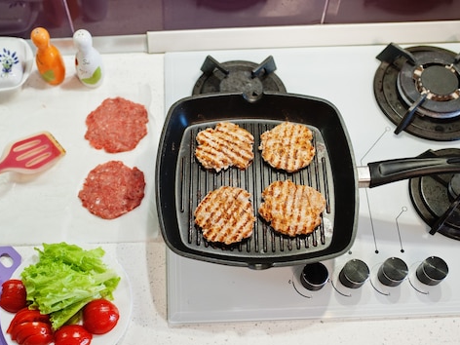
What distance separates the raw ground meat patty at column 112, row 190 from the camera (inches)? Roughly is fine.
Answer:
roughly 44 inches
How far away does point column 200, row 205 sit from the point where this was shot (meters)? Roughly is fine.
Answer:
roughly 1.08 meters
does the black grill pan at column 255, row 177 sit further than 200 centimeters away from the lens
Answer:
no
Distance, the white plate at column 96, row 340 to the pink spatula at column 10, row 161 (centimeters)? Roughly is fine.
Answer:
roughly 31 centimeters
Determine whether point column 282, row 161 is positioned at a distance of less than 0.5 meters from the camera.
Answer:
no
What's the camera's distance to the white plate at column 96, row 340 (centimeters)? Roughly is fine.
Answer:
roughly 100 centimeters
